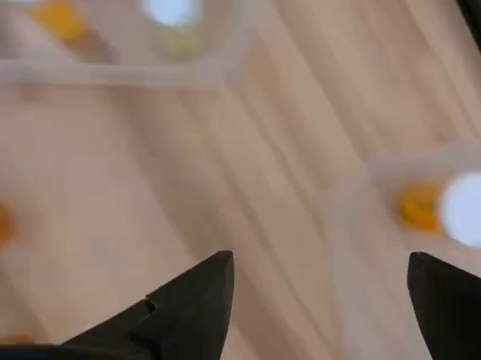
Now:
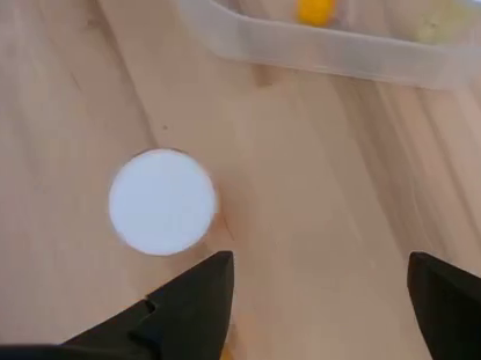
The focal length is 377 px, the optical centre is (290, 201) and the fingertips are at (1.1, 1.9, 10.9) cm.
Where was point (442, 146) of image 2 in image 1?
[209, 140]
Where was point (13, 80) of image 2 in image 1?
out of view
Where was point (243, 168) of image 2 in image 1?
[20, 180]
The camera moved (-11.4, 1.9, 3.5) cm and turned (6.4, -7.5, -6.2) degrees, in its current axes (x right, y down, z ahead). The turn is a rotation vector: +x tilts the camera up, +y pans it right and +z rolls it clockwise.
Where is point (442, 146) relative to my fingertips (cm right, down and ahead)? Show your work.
In image 1: (209, 140)
Lens distortion: small
Without the rotation = (209, 140) rotated by (-6.4, 7.5, 6.2) degrees = (265, 178)
Shift in x = 265 - 442 = -177 px
Pixels from centre = 265 - 290 = -25 px
Depth = (focal length * move right - pixels from centre * move ahead) / shift = (377 * (-11.4) - (-25) * 3.5) / (-177) = (-4297.8 - (-87.5)) / (-177) = -4210.3 / (-177) = 23.8 cm
Right of the camera = (x - centre x) * depth / focal length = (442 - 290) * 23.8 / 377 = 9.6 cm
Down from the camera = (y - centre y) * depth / focal length = (146 - 201) * 23.8 / 377 = -3.5 cm
From the fingertips = (right, down, depth) - fingertips = (9.6, -3.5, 23.8) - (1.1, 1.9, 10.9) = (8.5, -5.4, 12.9) cm
If I closed now, would that point be between the fingertips? no
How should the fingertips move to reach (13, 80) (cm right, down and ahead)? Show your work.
In image 1: out of view, so can't triangulate
Depth ≈ 22.1 cm
Right of the camera ≈ -16.5 cm
Down from the camera ≈ -7.2 cm
From the fingertips = (right, down, depth) - fingertips = (-16.5, -7.2, 22.1) - (1.1, 1.9, 10.9) = (-17.6, -9.1, 11.2) cm
If I closed now, would that point be between the fingertips? no
